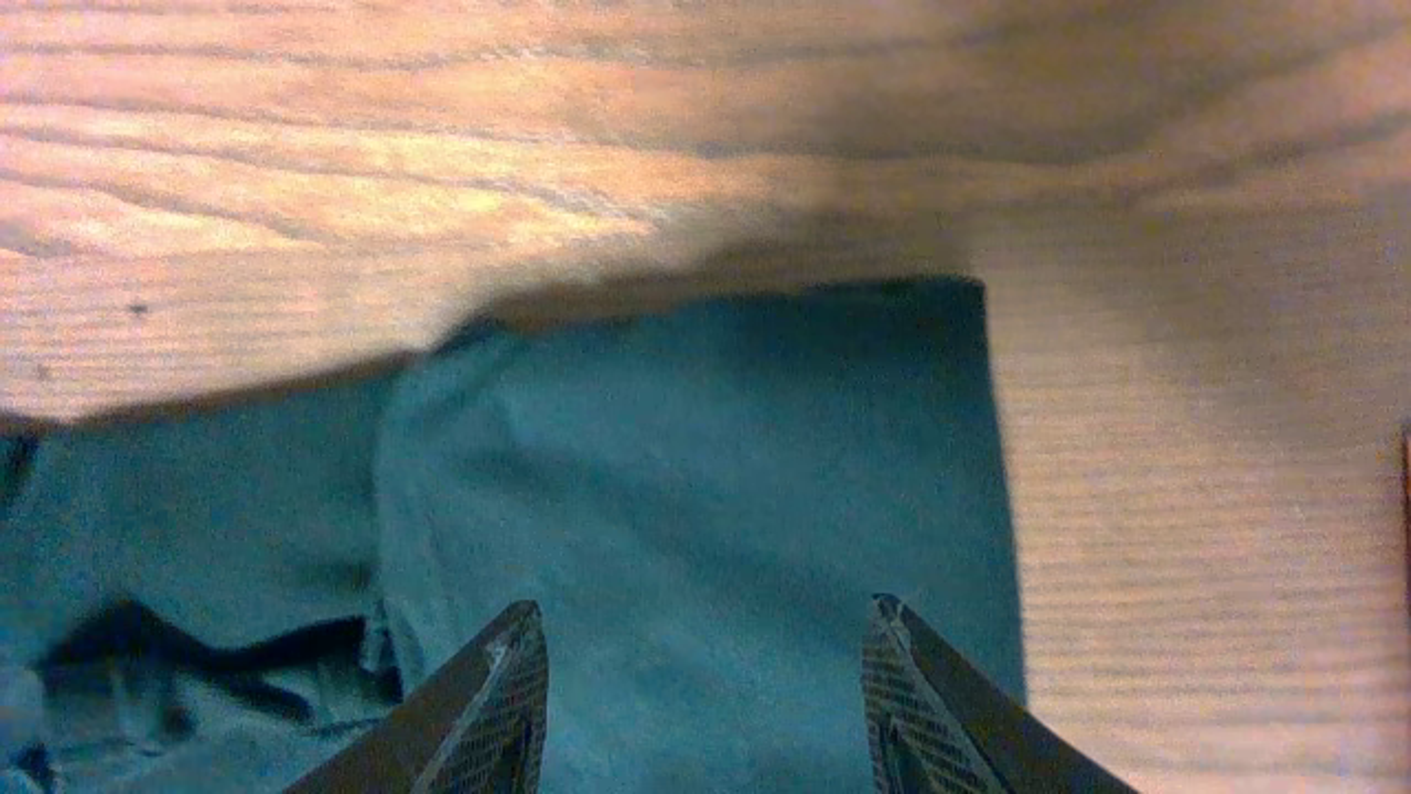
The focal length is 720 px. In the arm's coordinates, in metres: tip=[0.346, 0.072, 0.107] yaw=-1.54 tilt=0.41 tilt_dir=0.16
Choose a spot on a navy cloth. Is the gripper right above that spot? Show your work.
Navy cloth: pixel (693, 473)
Spot straight below the gripper: (722, 505)
Error right in the image ≈ -0.009 m
Error up in the image ≈ 0.009 m
Image right, in the arm's axes = (cos(yaw), sin(yaw)) = (cos(-1.54), sin(-1.54)) = (0.031, -1.000)
Image up, in the arm's axes = (-sin(yaw), cos(yaw)) = (1.000, 0.031)
Move = error right × image right + error up × image up = -0.009 × (0.031, -1.000) + 0.009 × (1.000, 0.031) = (0.009, 0.009) m
Goal = tip + move = (0.346, 0.072) + (0.009, 0.009) = (0.355, 0.081) m
Length of the move = √(0.009² + 0.009²) = 0.013 m
Lined up (within 0.02 m)? 0.013 < 0.02, so yes
